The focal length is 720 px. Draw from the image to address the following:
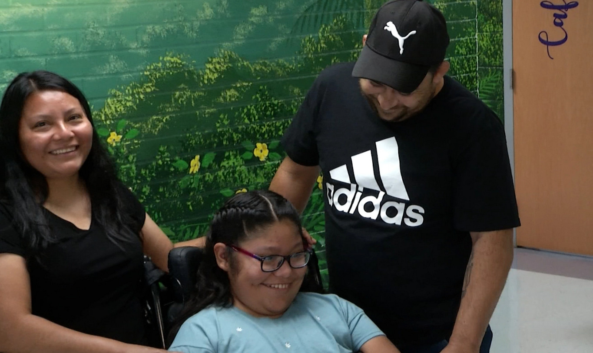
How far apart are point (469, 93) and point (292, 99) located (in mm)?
1704

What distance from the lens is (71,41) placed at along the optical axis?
2770mm

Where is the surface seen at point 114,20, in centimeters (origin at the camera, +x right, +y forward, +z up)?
(-73, 287, 62)

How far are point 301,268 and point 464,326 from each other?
0.45m

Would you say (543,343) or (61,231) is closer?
(61,231)

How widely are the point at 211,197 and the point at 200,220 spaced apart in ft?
0.39

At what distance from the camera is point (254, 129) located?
340cm

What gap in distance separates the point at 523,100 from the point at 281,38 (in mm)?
2172

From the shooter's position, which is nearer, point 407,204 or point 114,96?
point 407,204

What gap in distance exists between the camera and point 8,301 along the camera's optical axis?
1779 mm

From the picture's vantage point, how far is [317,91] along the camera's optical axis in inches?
81.2

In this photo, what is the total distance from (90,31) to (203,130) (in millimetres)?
670

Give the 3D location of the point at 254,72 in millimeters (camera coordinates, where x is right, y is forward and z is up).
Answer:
(-194, 3348, 485)

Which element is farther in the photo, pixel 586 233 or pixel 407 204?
pixel 586 233

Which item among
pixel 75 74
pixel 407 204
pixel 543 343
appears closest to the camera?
pixel 407 204

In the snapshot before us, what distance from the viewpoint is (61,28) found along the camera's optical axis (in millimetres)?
2736

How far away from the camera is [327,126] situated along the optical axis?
6.61 feet

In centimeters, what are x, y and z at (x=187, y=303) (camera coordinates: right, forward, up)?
(-31, 201, -35)

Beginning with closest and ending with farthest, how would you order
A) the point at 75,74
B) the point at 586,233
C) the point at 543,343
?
1. the point at 75,74
2. the point at 543,343
3. the point at 586,233

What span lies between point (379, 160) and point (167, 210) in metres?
1.50

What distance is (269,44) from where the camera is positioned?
11.1 feet

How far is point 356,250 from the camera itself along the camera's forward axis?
196 centimetres

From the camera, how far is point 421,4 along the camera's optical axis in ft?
5.97
